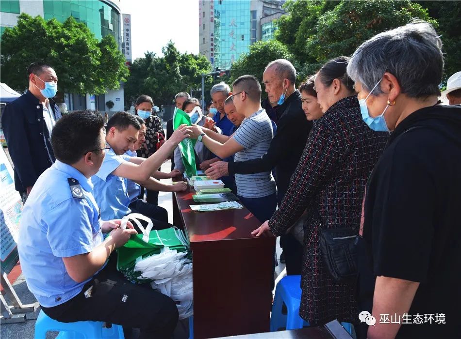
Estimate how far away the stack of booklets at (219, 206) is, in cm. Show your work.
Edges: (190, 209), (241, 204)
Real size ~ 34.1 cm
Size in pixels = sqrt((241 - 190)**2 + (209 - 204)**2) = 51 px
Focal length ~ 330 px
Depth = focal length * real size / size in pixels = 330 * 34.1 / 51 = 220.6 cm
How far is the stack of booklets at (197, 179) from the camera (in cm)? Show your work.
Edges: (187, 182), (207, 176)
Real size ~ 18.2 cm
Size in pixels = sqrt((207 - 187)**2 + (182 - 176)**2) = 21 px
Depth = focal length * real size / size in pixels = 330 * 18.2 / 21 = 286.0 cm
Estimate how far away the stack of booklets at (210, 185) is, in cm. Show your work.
Edges: (193, 186), (223, 183)
Real size ~ 24.4 cm
Size in pixels = sqrt((223 - 193)**2 + (186 - 183)**2) = 30 px
Depth = focal length * real size / size in pixels = 330 * 24.4 / 30 = 268.4 cm
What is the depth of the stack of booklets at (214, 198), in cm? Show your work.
Edges: (192, 199), (236, 197)
Real size ~ 32.9 cm
Size in pixels = sqrt((236 - 192)**2 + (199 - 197)**2) = 44 px
Depth = focal length * real size / size in pixels = 330 * 32.9 / 44 = 246.8 cm
